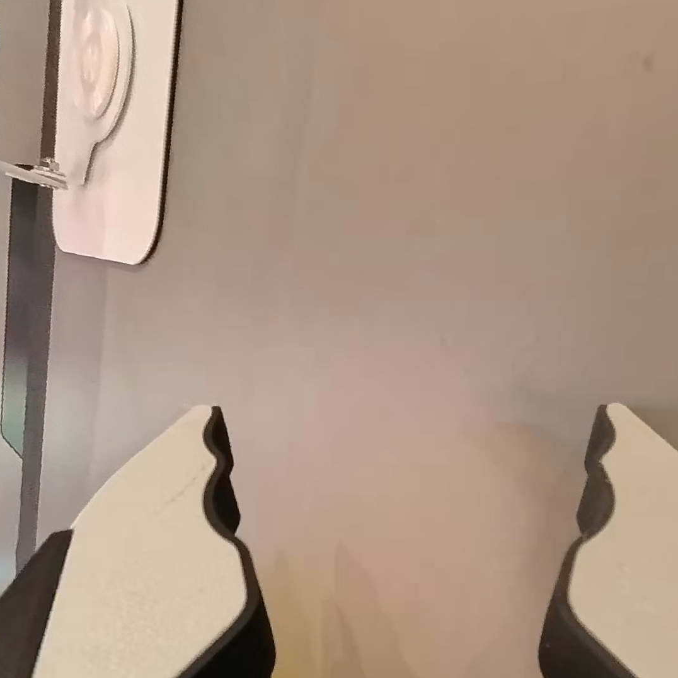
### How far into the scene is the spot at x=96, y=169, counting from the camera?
about 15.6 inches

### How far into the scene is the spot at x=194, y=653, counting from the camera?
about 2.4 inches

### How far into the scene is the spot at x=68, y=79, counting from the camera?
about 17.0 inches

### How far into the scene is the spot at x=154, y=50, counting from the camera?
about 13.5 inches

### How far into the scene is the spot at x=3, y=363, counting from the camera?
about 21.8 inches

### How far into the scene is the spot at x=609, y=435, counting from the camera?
about 3.9 inches

